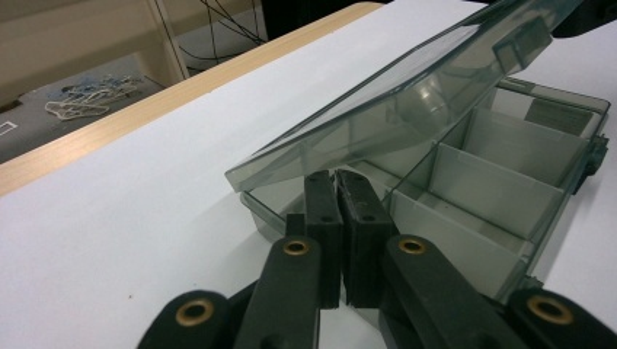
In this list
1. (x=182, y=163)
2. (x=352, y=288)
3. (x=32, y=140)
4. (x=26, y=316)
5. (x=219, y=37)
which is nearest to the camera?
(x=352, y=288)

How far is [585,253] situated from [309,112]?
0.218 m

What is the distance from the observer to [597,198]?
19.4 cm

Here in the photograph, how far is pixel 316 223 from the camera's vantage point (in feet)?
0.251

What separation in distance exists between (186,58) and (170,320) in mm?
2172

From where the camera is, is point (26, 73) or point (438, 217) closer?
point (438, 217)

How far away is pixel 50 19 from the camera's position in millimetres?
1160

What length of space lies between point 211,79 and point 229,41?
1682 mm

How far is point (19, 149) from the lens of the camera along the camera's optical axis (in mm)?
1505

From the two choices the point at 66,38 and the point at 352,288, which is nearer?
the point at 352,288

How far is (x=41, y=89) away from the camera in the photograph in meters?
1.928

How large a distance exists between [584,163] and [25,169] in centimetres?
43.9

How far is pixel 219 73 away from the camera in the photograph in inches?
16.49

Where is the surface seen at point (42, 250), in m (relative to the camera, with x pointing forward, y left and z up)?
(0.199, 0.169, -0.048)

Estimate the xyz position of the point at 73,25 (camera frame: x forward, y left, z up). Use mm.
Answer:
(1218, 914, 582)

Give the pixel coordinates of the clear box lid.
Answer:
[408,80]

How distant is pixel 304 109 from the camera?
11.65 inches

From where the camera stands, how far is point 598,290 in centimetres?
15.4
